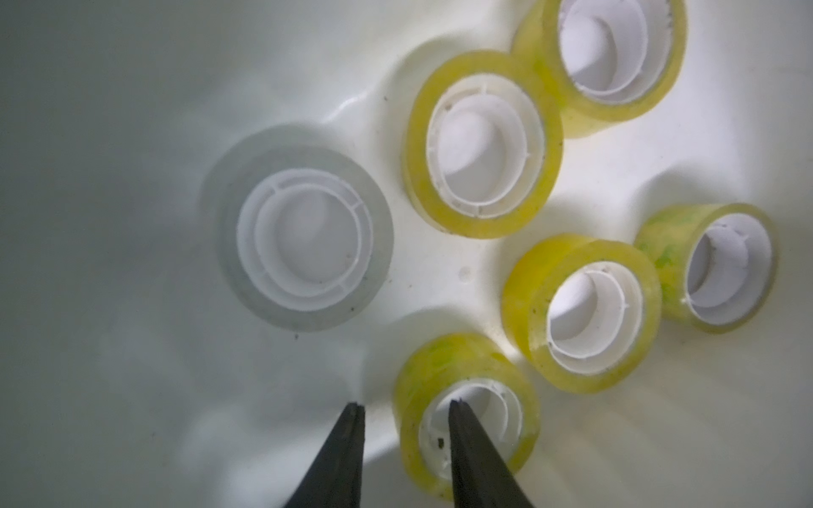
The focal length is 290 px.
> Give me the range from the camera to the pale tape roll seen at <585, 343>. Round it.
Looks like 0.11 m.
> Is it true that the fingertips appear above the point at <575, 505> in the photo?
Yes.
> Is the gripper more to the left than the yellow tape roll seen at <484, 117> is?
yes
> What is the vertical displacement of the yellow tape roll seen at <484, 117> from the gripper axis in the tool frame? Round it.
Go 0.08 m up.
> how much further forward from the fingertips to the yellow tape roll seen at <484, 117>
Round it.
0.04 m more.
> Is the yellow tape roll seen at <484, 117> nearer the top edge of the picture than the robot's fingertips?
Yes.
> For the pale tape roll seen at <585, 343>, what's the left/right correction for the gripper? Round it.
About 0.07 m right, I think.
